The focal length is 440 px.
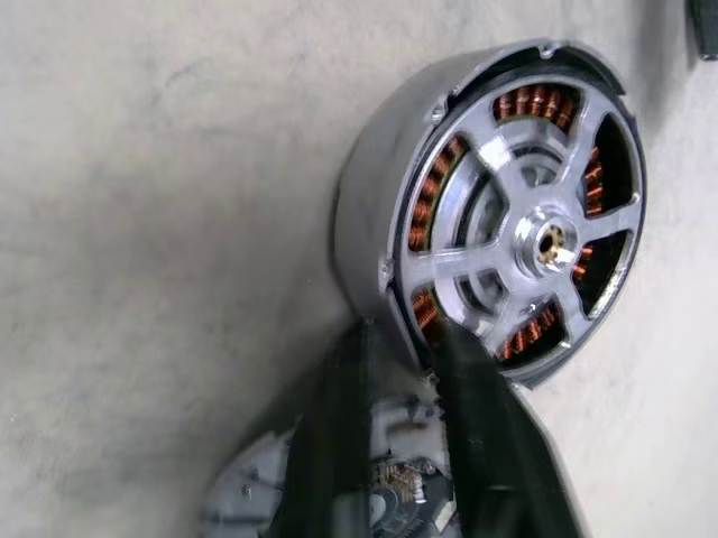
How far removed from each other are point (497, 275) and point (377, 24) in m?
0.067

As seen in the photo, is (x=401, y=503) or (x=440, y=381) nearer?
(x=440, y=381)

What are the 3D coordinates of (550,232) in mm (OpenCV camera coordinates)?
(45, -8, 100)

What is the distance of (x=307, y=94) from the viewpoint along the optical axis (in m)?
0.102

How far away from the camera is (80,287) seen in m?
0.086

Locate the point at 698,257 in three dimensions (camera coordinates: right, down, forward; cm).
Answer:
(18.1, -0.5, 23.0)

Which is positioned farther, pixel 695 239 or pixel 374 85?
pixel 695 239

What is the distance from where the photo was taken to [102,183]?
84 mm

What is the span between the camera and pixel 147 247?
0.091 m

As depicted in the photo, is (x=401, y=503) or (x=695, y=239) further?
(x=695, y=239)

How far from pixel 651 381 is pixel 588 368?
67 millimetres

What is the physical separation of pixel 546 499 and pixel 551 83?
83mm

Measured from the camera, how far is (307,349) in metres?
0.114

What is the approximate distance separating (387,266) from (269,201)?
33mm

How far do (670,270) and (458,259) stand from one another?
7.05 inches

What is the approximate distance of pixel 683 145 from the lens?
0.199 metres

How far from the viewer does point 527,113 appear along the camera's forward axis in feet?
0.317

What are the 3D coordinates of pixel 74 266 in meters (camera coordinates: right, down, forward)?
(-0.054, 0.000, 0.085)

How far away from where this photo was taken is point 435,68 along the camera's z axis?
107 mm

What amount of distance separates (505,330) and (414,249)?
0.112ft

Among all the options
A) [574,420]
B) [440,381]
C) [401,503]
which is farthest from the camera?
[574,420]

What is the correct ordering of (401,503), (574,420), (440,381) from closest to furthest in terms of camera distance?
(440,381), (401,503), (574,420)

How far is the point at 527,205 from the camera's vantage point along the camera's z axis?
3.85 inches
